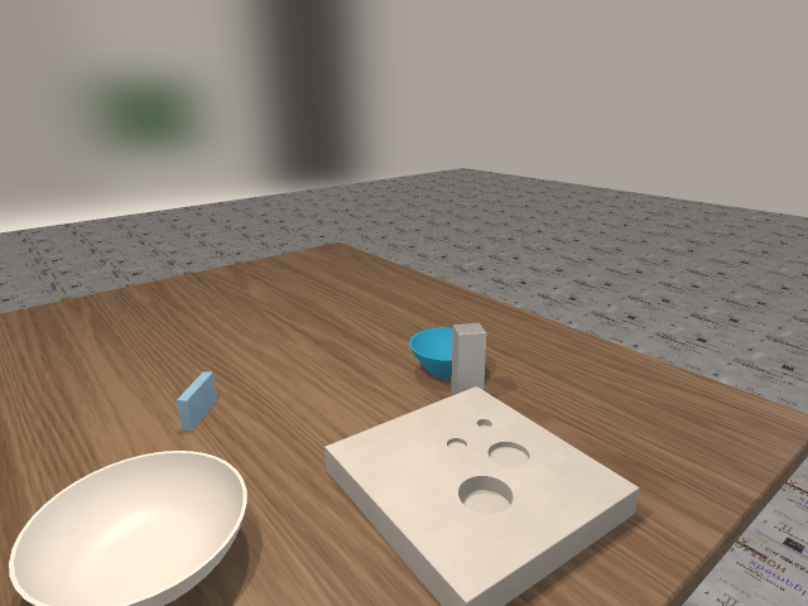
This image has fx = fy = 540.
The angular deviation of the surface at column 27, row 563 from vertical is 26°.
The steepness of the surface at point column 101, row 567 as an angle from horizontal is 4°.
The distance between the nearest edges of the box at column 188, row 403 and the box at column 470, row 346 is 30 cm.
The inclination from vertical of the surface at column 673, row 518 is 90°.
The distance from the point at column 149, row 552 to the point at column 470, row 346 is 38 cm.
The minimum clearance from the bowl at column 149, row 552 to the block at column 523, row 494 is 9 cm.
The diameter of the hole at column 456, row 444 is 2 cm.
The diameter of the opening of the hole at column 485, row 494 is 5 cm.
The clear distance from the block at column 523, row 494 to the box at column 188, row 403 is 18 cm.
